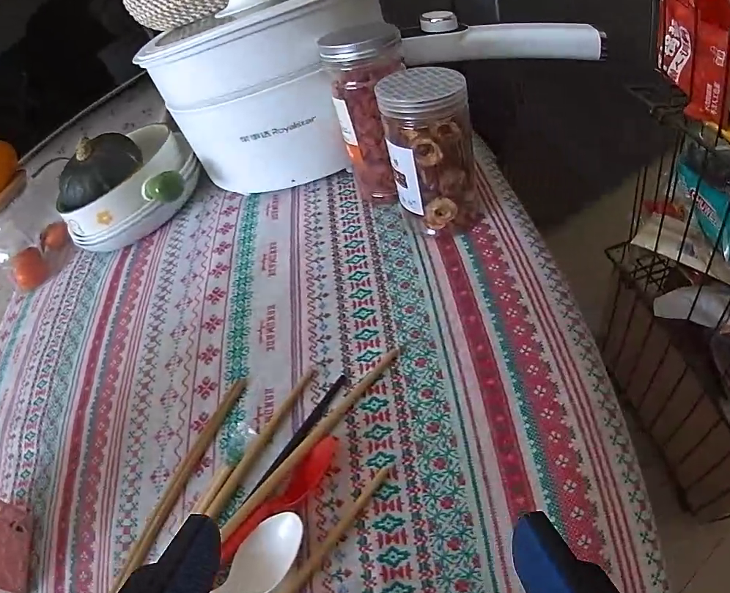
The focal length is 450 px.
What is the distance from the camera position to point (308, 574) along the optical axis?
0.194m

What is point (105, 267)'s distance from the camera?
1.402 ft

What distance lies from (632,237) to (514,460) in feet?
0.996

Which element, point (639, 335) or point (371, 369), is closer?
point (371, 369)

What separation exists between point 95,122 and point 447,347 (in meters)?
0.605

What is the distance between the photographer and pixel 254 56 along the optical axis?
303 millimetres

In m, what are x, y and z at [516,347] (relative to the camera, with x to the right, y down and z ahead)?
(0.090, 0.028, 0.258)

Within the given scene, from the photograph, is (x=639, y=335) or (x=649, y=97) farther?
(x=639, y=335)

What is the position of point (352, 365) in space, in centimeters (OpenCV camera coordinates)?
(-0.8, 4.3, 27.8)

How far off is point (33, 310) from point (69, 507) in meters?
0.279

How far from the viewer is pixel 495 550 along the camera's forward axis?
18.4cm

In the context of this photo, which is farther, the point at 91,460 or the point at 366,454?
the point at 91,460

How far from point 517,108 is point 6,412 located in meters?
0.678

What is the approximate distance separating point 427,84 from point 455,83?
0.057 ft

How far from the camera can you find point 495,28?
1.199ft

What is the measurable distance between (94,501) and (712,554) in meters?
0.649

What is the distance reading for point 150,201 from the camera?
1.328ft

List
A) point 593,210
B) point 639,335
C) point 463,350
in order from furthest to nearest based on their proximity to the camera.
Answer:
point 593,210, point 639,335, point 463,350

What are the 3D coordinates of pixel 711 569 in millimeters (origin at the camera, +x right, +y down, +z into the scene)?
(425, 296, 348)

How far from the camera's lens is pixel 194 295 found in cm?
35.9

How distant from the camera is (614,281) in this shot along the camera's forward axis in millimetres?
428

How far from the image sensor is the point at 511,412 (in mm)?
231

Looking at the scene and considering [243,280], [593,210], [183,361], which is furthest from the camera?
[593,210]
